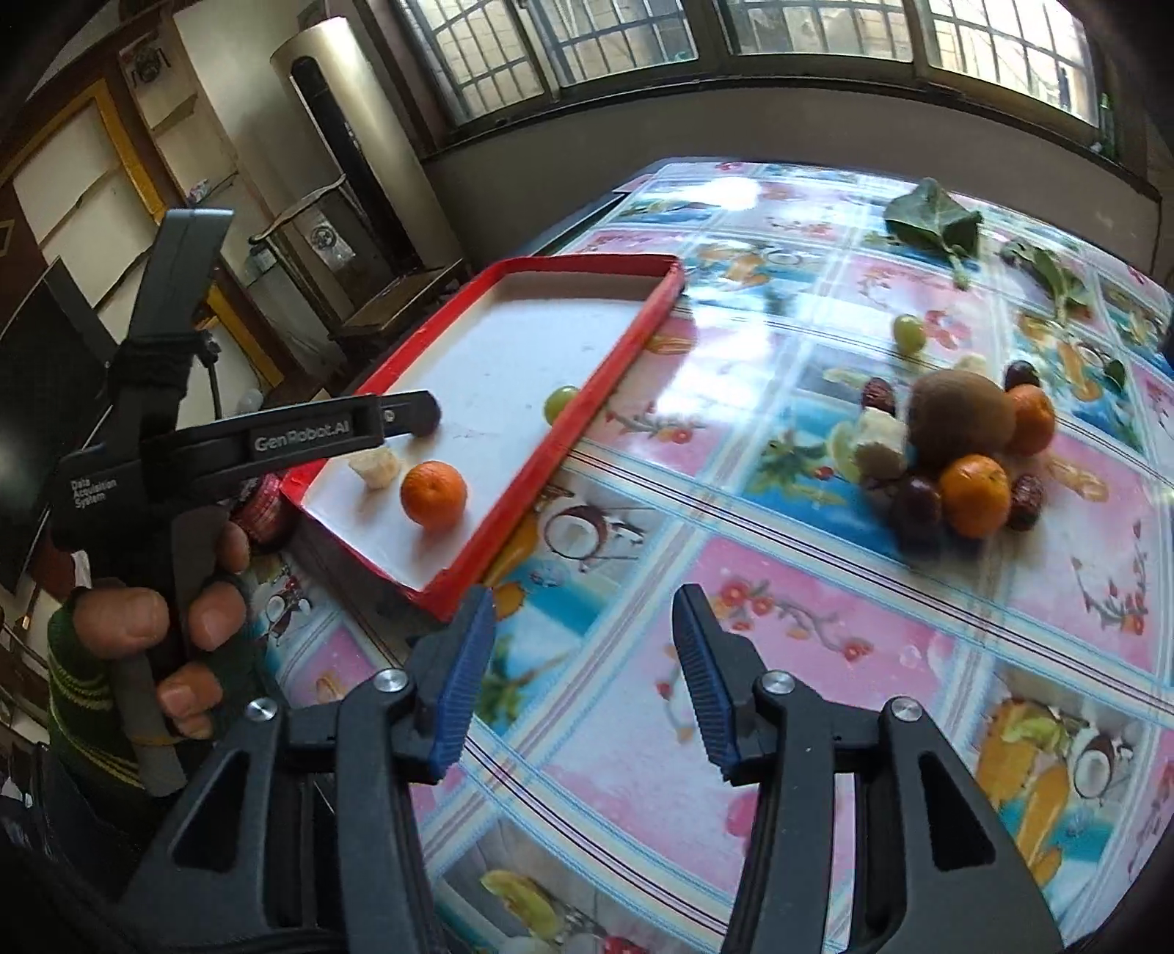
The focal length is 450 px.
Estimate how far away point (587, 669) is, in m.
0.173
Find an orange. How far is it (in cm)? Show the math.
Pixel: (433, 495)
Endpoints: (433, 461), (433, 530)
Apparent size = 530 - 461 = 69 px
Physical size ≈ 3.6 cm
Depth = focal length · physical size / apparent size = 450 · 3.6 / 69 = 23.5 cm
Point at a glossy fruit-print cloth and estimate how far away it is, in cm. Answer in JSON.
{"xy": [806, 586], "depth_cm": 16.5}
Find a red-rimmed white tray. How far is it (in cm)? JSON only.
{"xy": [587, 412], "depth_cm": 24.5}
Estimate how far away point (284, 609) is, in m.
0.245
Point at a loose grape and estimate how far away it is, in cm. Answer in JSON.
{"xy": [909, 332], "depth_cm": 20.5}
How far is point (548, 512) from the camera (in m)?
0.230
